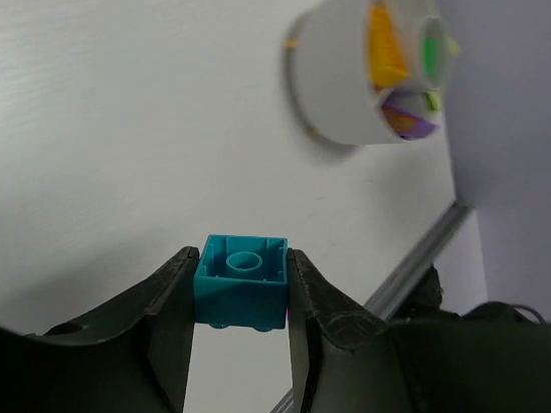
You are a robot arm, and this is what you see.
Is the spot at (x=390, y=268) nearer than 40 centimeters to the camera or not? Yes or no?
no
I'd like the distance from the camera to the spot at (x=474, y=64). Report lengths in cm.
Maybe 63.7 centimeters.
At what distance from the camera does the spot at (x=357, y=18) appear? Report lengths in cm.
Approximately 33.6 centimeters.
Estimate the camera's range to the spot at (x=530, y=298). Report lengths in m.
Its depth is about 0.758 meters.
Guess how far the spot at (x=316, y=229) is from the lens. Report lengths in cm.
Roughly 42.8 centimeters.
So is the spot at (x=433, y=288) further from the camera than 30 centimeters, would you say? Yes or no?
yes
